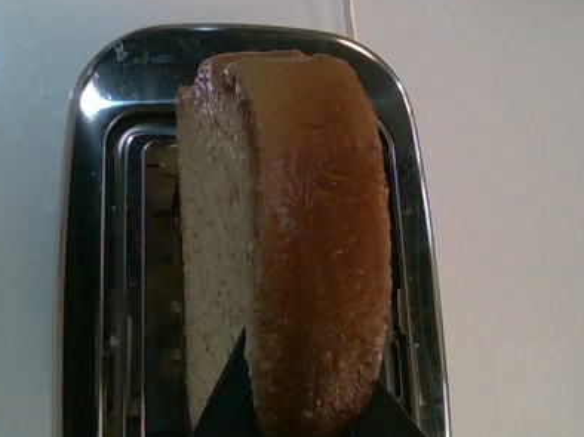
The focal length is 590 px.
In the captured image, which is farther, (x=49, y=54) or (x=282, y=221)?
(x=49, y=54)

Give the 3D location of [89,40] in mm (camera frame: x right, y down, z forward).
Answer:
(-155, -136, 435)

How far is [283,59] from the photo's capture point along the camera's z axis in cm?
8.9

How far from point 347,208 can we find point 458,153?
17.64 inches

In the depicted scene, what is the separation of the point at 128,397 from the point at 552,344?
37.8cm

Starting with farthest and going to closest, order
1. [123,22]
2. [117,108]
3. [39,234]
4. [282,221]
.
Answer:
[123,22]
[39,234]
[117,108]
[282,221]

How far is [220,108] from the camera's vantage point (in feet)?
0.32

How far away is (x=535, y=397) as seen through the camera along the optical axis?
47.1 centimetres

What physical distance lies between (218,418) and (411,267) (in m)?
0.19

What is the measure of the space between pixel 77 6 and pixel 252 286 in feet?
1.43

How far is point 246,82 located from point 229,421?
4.5cm

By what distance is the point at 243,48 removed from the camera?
9.97 inches

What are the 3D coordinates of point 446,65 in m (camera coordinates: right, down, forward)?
(0.131, -0.130, 0.511)

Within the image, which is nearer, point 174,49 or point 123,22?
point 174,49

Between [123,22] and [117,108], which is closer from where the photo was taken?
[117,108]

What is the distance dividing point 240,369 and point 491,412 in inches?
16.80

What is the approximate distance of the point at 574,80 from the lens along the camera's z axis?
0.54 meters

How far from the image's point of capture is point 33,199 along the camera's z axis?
1.321 feet

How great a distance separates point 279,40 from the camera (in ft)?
0.85

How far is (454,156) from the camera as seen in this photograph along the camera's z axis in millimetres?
496

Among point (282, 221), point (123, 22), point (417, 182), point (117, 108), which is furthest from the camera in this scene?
point (123, 22)

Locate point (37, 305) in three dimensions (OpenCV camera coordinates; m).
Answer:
(-0.173, 0.060, 0.390)

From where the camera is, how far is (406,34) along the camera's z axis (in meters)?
0.51
